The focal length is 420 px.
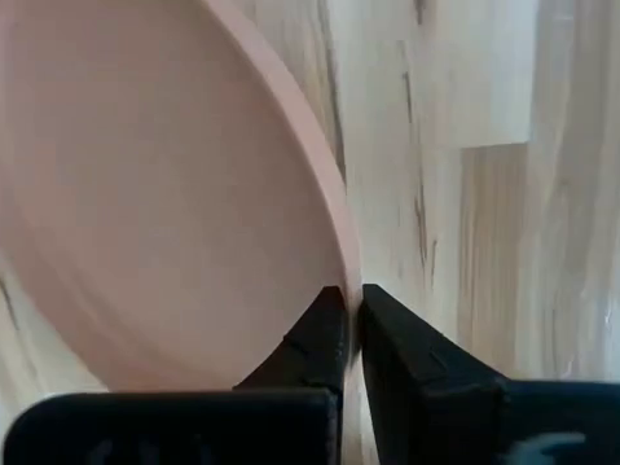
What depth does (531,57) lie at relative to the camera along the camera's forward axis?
7.47 inches

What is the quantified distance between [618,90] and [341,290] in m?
0.185

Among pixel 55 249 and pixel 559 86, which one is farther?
pixel 559 86

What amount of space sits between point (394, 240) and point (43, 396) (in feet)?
0.700

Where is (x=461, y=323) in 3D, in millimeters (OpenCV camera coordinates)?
(83, 50, 230)

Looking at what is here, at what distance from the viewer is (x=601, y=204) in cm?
21.2

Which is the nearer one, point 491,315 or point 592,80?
point 592,80

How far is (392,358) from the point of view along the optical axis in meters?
0.072

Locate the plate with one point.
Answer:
(136, 193)

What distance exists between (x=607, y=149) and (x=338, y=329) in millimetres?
197

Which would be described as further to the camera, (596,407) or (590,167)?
(590,167)

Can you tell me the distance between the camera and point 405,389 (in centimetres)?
6.5

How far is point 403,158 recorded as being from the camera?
202mm

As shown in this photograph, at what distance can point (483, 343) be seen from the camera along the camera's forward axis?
23.5 cm

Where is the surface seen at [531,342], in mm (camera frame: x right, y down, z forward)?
(125, 62, 235)

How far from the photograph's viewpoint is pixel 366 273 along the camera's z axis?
0.220 meters

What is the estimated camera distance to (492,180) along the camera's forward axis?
0.678ft

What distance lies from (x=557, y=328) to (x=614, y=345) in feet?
0.124
